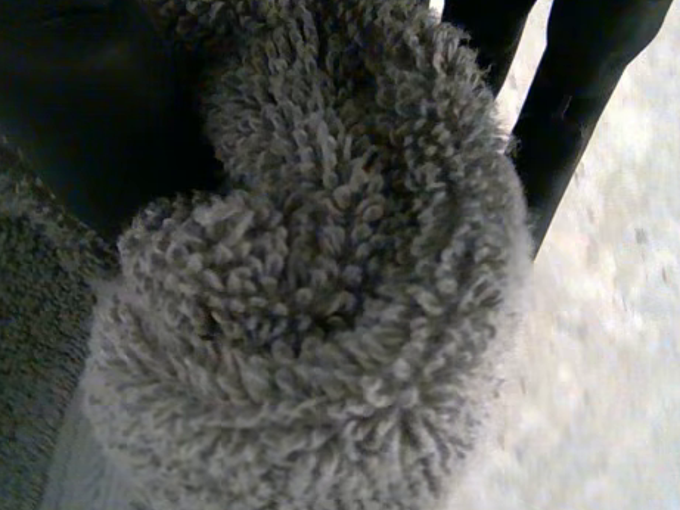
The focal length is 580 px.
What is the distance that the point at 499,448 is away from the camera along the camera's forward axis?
56.3 centimetres

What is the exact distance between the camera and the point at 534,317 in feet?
1.996

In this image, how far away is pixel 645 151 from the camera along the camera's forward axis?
2.288 ft

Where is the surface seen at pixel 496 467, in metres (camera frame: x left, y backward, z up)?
(-0.150, -0.557, -0.206)

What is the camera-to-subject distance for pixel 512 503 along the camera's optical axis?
553 millimetres

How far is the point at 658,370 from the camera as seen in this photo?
0.630 meters

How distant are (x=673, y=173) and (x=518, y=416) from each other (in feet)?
1.164

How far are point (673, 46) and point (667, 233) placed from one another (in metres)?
0.249

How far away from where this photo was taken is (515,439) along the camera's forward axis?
569 mm

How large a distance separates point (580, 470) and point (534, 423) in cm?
6.6

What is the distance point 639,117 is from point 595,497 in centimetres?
43.5

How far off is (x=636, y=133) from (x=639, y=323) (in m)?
0.226

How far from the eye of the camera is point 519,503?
0.554 metres

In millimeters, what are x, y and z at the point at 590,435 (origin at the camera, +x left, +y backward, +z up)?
(-253, -590, -183)

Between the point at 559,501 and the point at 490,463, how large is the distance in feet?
0.266

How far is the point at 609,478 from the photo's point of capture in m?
0.584

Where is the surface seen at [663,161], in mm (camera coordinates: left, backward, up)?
(-377, -700, 109)

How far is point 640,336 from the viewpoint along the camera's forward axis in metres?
0.635
